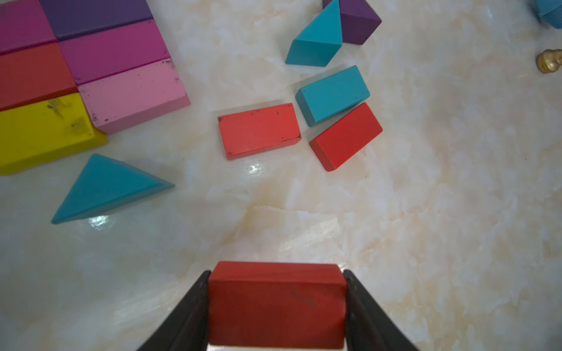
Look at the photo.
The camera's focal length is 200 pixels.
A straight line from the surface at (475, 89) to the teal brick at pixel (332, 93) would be 19.6 cm long.
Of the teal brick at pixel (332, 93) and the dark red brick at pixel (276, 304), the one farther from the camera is the teal brick.
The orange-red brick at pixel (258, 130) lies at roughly 14.8 cm from the camera.
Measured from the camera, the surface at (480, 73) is 23.4 cm away.
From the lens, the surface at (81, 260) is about 12.8 cm away.
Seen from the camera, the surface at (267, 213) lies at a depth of 15.8 cm.
